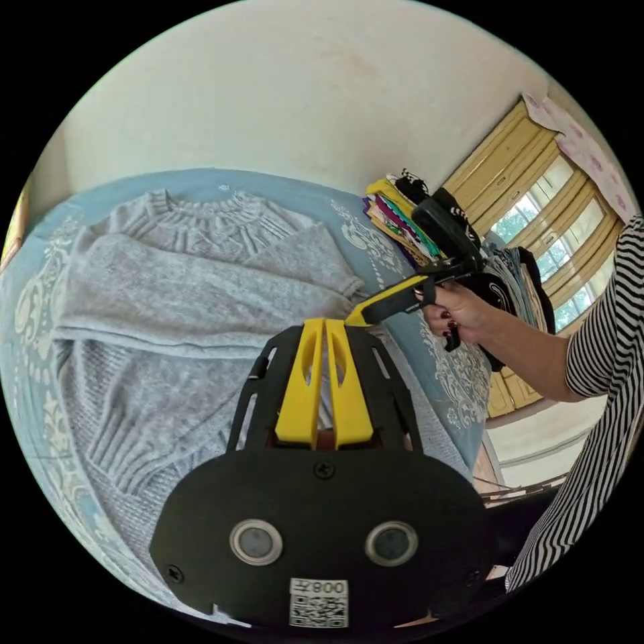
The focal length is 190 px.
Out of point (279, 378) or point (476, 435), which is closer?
point (279, 378)

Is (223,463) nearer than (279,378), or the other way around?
(223,463)

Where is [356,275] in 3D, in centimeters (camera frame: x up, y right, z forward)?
(9.6, 5.9, 33.4)

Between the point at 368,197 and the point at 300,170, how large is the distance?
247 mm

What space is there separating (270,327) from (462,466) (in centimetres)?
37.5

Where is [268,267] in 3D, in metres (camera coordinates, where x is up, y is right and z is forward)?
(0.077, -0.071, 0.227)

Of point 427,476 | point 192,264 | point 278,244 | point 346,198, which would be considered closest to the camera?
point 427,476

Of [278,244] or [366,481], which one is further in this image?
[278,244]

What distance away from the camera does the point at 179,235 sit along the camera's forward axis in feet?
0.604

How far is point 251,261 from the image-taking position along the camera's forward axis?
0.219 m

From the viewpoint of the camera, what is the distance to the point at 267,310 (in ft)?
0.654

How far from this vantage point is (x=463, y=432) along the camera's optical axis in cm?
26.4

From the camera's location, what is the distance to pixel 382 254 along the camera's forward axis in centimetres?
44.9

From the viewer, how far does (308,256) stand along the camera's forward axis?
272 mm

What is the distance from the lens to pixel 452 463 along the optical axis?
0.210m

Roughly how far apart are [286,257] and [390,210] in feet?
1.437

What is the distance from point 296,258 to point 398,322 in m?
0.204

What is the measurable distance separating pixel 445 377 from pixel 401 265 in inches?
12.39

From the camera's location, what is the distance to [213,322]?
164mm

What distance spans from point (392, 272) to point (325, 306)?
0.861 ft

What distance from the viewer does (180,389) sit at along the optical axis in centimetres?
12.5

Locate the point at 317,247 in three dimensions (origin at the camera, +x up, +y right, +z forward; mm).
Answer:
(131, -11, 292)

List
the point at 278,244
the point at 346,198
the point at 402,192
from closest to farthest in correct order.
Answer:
the point at 278,244 < the point at 402,192 < the point at 346,198
